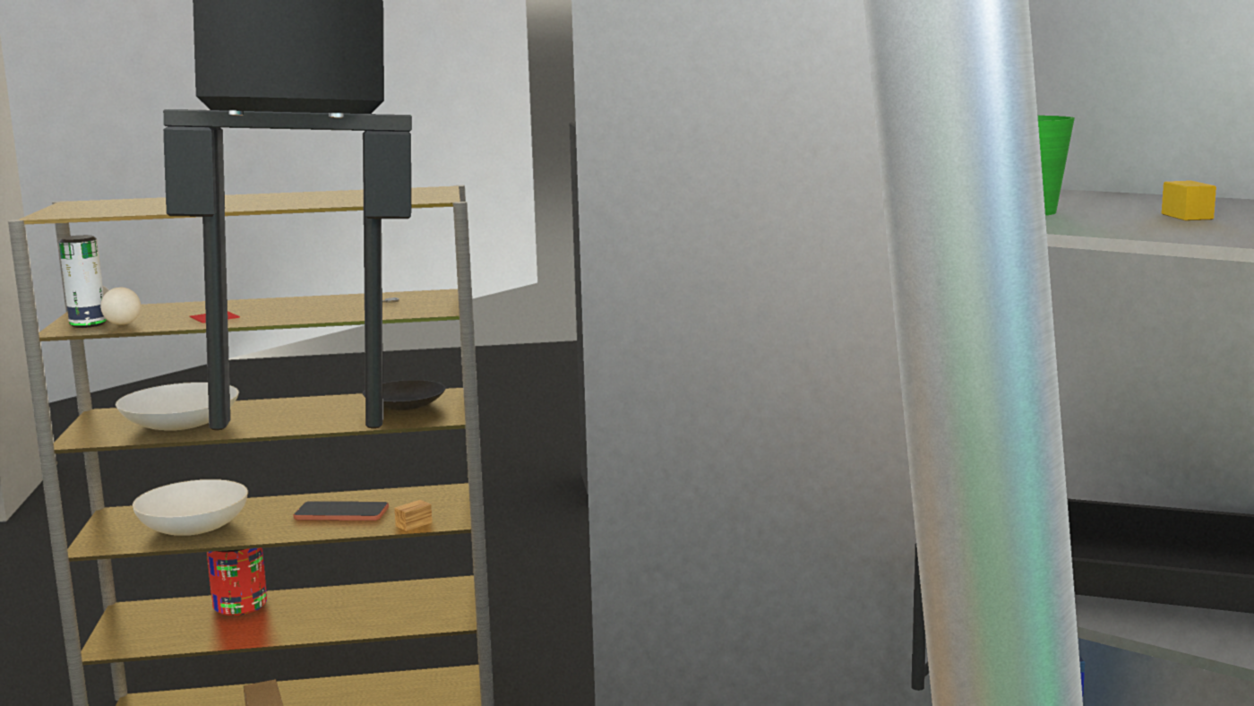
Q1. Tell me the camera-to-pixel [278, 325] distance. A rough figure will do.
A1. Roughly 199 cm.

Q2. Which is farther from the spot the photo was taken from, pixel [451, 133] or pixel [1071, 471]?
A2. Pixel [451, 133].

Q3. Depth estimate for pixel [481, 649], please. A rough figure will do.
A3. Roughly 214 cm.

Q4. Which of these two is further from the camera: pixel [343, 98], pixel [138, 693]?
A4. Pixel [138, 693].

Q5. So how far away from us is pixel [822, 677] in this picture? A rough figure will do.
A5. Roughly 121 cm.

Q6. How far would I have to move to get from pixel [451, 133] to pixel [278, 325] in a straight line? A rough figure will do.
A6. Roughly 364 cm.

